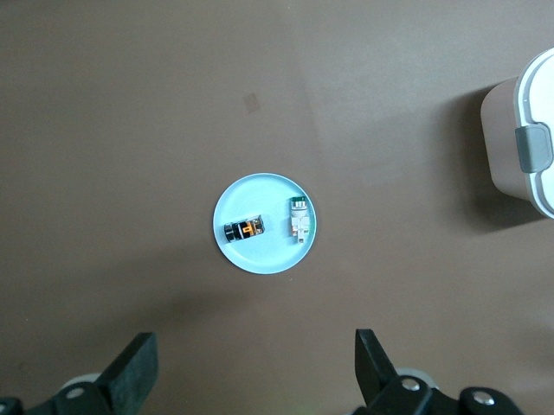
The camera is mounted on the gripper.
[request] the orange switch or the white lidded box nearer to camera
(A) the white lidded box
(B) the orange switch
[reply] A
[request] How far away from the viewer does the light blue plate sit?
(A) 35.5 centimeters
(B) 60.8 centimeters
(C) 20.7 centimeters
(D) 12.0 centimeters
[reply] B
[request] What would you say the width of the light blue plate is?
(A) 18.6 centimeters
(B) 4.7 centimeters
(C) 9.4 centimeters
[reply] A
